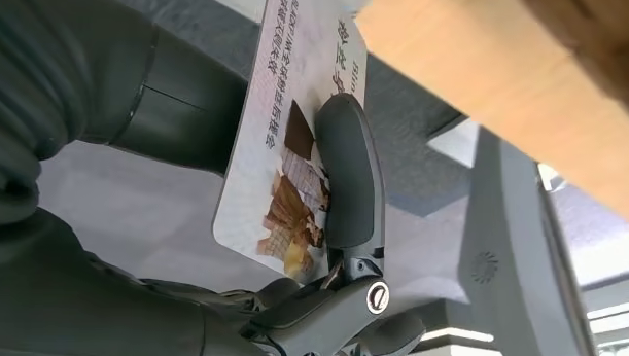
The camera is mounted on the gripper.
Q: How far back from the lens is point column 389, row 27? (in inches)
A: 10.1 in
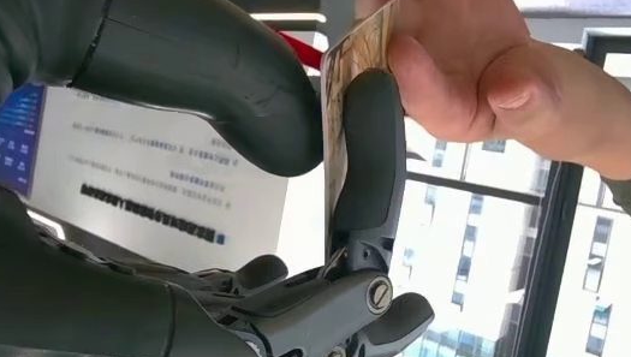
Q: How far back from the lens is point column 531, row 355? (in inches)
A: 109.9 in
